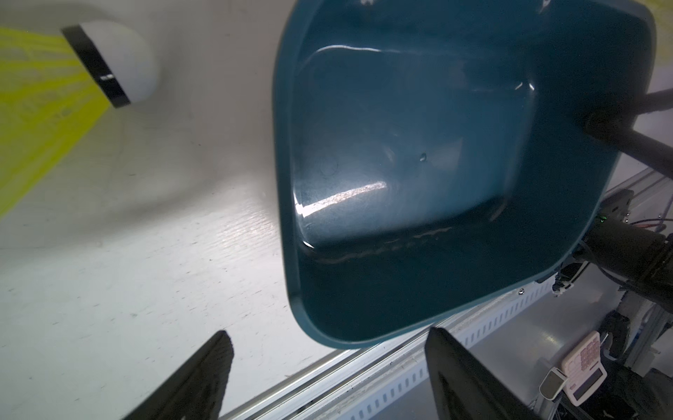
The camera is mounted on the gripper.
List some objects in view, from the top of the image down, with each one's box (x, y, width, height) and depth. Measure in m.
1. teal plastic bin: [273, 0, 381, 348]; 0.182 m
2. white calculator: [561, 331, 46, 75]; 0.547 m

